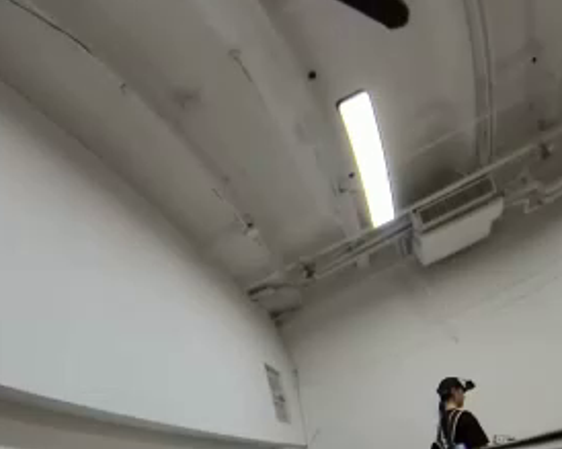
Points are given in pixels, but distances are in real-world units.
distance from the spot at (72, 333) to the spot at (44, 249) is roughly 37 centimeters
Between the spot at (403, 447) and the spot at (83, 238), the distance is 330 centimeters.
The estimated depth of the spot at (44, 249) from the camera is 97 centimeters.
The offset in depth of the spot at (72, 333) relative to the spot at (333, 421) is -208 centimeters.
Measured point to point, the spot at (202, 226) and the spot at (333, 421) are 241 centimeters apart.
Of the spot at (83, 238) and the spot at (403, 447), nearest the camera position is the spot at (83, 238).
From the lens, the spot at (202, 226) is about 251 centimeters away.
